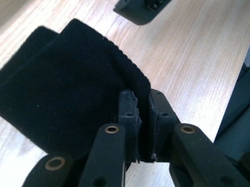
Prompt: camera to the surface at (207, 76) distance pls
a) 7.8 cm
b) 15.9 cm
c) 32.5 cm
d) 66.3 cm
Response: b)

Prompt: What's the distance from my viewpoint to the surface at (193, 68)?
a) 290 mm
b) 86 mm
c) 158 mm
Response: c)

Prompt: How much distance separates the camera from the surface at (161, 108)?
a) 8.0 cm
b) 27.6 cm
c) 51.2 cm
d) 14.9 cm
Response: a)

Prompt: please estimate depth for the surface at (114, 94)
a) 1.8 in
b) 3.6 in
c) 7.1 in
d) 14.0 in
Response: b)

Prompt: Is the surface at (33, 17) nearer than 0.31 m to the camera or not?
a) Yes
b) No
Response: a)

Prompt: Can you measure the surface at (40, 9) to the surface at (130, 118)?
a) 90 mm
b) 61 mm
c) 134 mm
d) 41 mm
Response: c)

